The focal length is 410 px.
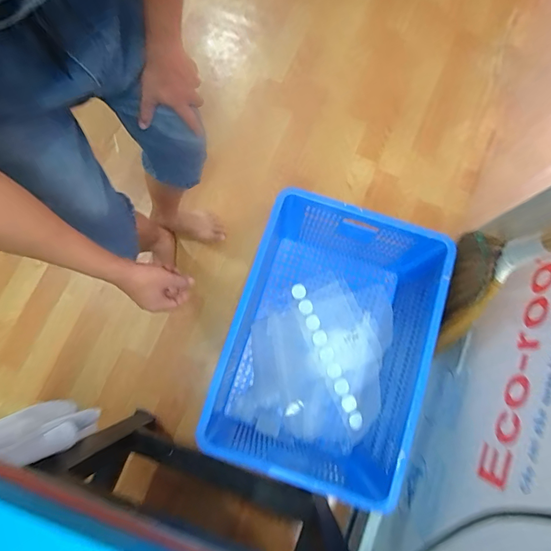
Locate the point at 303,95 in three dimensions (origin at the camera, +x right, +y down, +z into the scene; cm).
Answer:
(9.3, -60.6, 135.8)

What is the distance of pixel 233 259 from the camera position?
4.203ft

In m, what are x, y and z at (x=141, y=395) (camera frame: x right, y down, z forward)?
(-0.391, 0.350, 1.183)

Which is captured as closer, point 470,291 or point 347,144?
point 470,291

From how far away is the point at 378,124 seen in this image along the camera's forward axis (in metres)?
1.377

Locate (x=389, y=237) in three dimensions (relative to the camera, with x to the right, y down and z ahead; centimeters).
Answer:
(28.4, -9.4, 100.9)

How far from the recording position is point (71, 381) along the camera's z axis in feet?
3.824

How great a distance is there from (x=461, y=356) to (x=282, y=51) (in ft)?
3.698

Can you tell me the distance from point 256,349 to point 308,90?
0.874 metres

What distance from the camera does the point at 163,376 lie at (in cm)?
120.3

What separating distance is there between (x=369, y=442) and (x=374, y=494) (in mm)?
188

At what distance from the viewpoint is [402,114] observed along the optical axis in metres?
1.395

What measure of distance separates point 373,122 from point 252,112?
411 millimetres

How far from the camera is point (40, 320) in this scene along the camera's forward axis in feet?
3.997

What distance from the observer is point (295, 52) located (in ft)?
4.528

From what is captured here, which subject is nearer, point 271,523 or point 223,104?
point 271,523

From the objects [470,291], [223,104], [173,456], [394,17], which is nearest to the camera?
[470,291]

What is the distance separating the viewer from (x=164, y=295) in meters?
0.686

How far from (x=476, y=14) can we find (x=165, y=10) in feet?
4.515

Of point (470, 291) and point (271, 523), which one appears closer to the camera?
point (470, 291)

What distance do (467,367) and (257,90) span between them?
3.472 feet

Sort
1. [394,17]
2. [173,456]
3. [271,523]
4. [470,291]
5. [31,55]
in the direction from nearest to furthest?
[31,55], [470,291], [173,456], [271,523], [394,17]

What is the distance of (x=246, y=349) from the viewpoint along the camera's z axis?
1220mm
